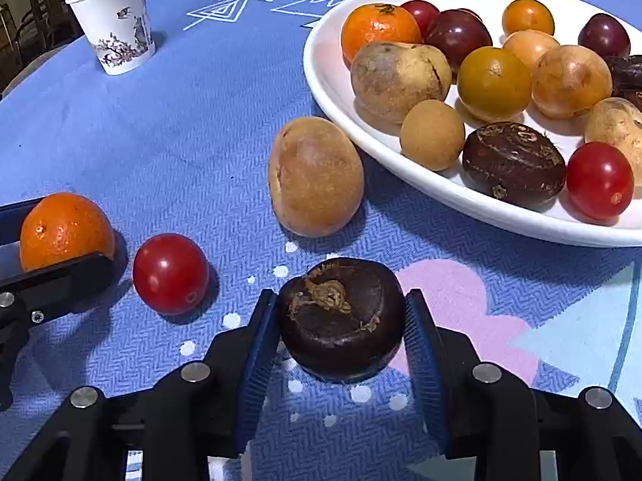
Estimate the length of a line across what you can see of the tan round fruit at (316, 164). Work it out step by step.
Real size ≈ 4.3 cm
Opposite edges: (316, 116), (316, 238)
Size in pixels = 238 - 116 = 122 px
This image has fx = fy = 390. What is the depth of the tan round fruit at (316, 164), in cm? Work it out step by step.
Distance = focal length · real size / size in pixels = 390 · 4.3 / 122 = 13.7 cm
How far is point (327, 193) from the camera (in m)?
0.127
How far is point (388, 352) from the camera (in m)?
0.110
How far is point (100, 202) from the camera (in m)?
0.181
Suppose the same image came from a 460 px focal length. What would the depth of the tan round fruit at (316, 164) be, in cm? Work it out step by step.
Distance = focal length · real size / size in pixels = 460 · 4.3 / 122 = 16.2 cm
